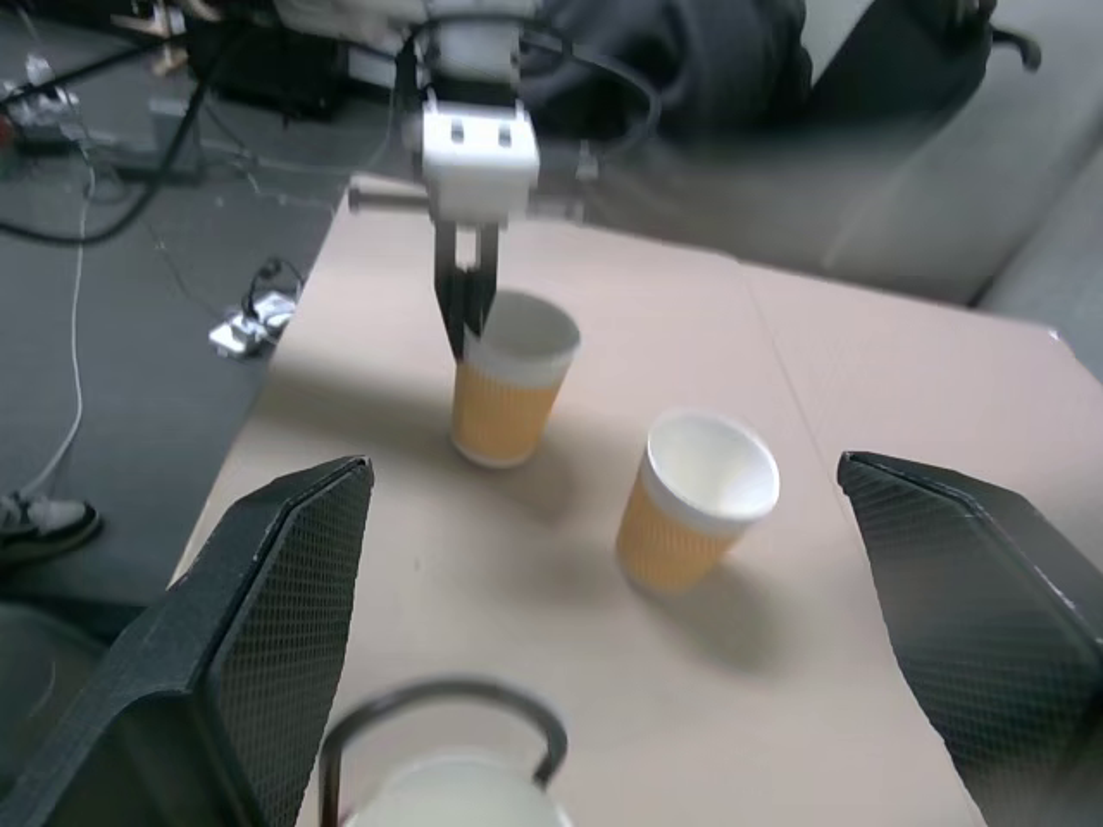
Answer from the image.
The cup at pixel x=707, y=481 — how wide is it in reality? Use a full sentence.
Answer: The real-world width of the cup at pixel x=707, y=481 is close to 5.9 centimetres.
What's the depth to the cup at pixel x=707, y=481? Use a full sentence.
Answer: Looking through the camera, the cup at pixel x=707, y=481 is about 35.2 centimetres away.
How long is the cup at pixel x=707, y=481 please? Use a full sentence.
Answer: From one end to the other, the cup at pixel x=707, y=481 is roughly 9.9 centimetres.
